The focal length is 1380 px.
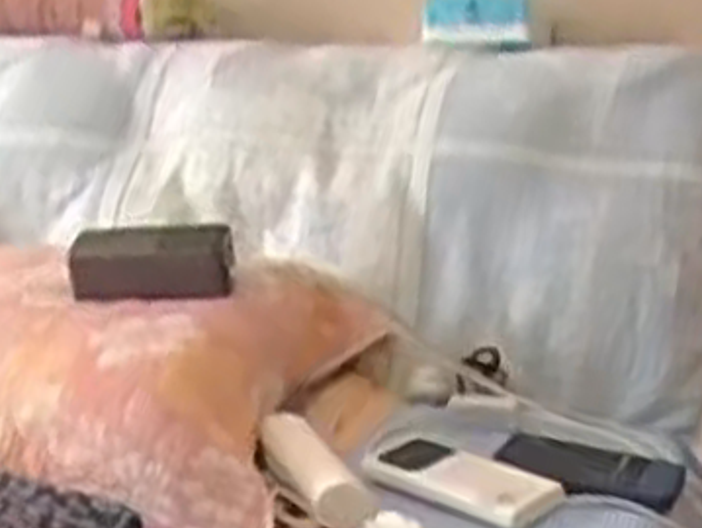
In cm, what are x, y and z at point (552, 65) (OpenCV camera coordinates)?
(19.2, -18.9, 129.7)

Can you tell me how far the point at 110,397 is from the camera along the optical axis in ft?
3.247

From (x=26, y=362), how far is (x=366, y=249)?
14.16 inches

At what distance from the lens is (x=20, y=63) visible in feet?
4.862

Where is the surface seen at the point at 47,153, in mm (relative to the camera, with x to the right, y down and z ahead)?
(-296, -109, 1380)

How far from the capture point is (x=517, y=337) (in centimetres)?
125.3

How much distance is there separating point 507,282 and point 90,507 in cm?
52.7

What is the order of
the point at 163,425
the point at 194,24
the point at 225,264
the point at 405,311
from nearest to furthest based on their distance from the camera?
1. the point at 163,425
2. the point at 225,264
3. the point at 405,311
4. the point at 194,24

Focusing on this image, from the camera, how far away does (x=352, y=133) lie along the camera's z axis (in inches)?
51.55

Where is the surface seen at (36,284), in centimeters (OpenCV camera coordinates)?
(-25.7, 1.6, 115.6)

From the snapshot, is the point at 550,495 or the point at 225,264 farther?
the point at 225,264

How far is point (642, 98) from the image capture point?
1266mm

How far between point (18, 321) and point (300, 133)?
348 mm

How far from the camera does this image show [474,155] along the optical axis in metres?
1.267

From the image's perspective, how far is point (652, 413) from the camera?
1.193 metres

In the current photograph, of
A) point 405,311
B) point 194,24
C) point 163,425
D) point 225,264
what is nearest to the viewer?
point 163,425

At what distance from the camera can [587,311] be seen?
4.023ft

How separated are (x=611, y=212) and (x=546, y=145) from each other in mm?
90

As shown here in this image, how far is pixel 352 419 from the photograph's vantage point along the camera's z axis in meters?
1.175

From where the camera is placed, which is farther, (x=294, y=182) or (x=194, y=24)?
(x=194, y=24)

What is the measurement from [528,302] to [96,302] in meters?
0.380

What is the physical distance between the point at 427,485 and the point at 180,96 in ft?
1.757

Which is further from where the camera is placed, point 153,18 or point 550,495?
point 153,18
